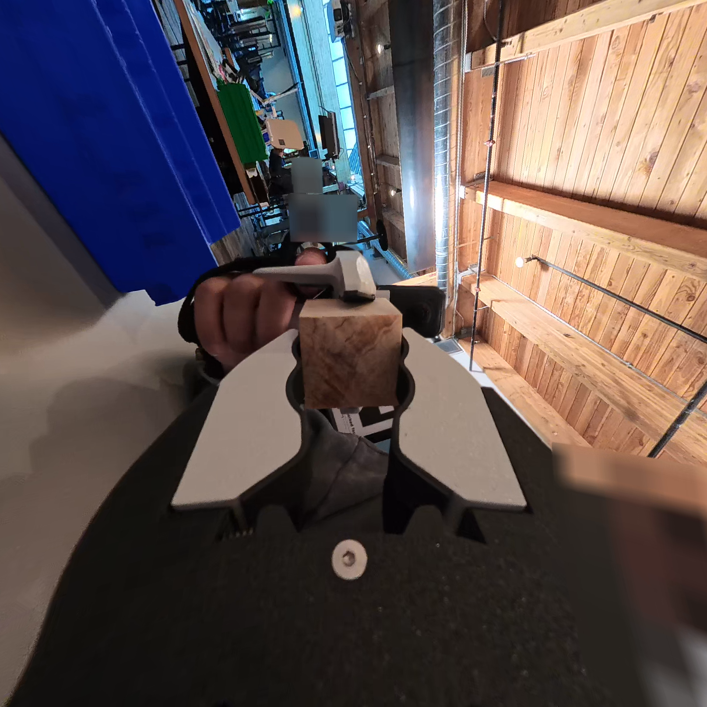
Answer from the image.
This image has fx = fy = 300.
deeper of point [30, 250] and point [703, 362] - Point [703, 362]
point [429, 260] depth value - 4.74 m
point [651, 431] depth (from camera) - 2.35 m
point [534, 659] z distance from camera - 0.04 m
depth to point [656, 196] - 2.17 m
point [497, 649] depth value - 0.04 m
